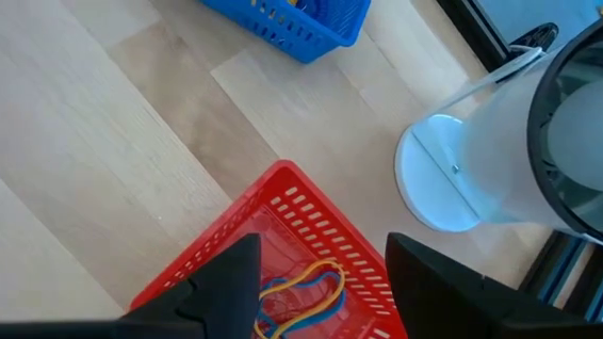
How much lateral travel brings the tool tip in line with the red basket @ x=288, y=213?
left by 1.6 cm
How much reach is still needed along the approach axis to get level with the red basket @ x=288, y=213?
approximately 11.6 cm
